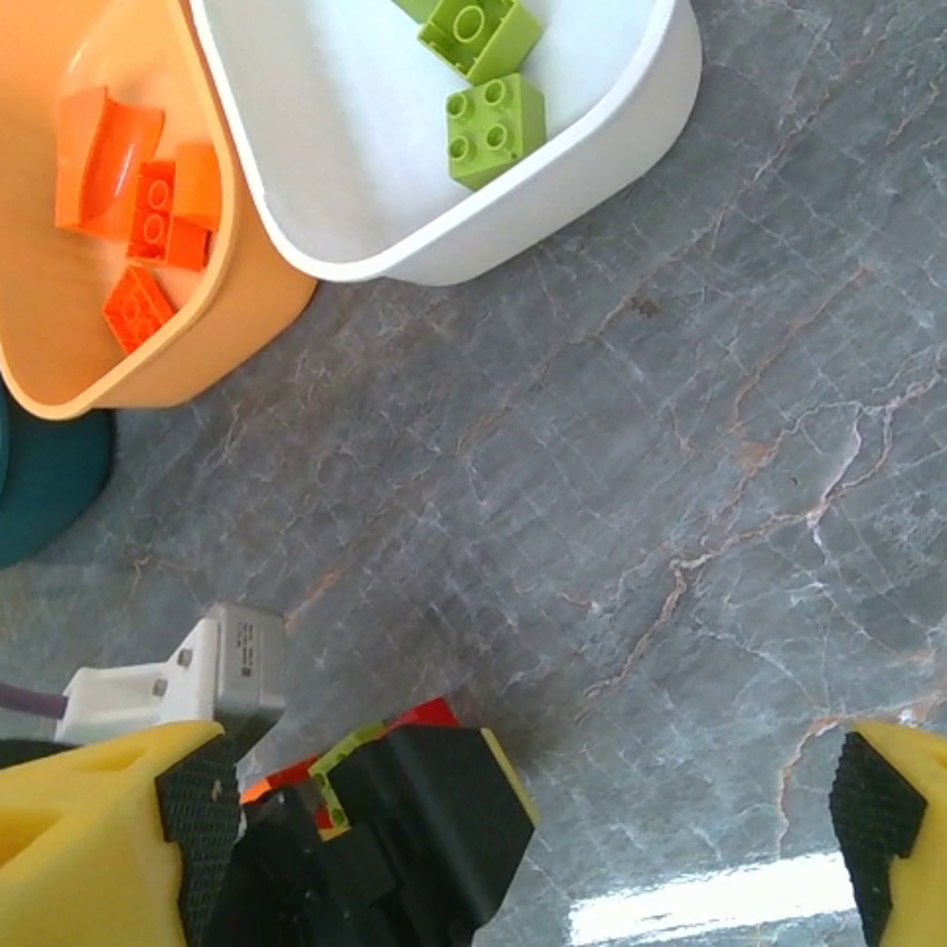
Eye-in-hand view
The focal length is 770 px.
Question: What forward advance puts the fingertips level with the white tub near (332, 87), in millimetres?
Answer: 306 millimetres

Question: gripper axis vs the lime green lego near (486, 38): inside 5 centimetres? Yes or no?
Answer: no

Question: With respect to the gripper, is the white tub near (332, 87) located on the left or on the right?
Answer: left

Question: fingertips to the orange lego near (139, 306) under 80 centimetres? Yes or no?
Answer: yes

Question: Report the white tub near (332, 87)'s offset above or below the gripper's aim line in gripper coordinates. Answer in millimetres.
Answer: 75 millimetres up

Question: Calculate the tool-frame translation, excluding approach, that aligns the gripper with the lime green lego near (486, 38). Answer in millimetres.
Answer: 17 millimetres left / 91 millimetres up

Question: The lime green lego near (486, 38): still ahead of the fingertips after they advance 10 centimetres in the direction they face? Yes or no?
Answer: yes

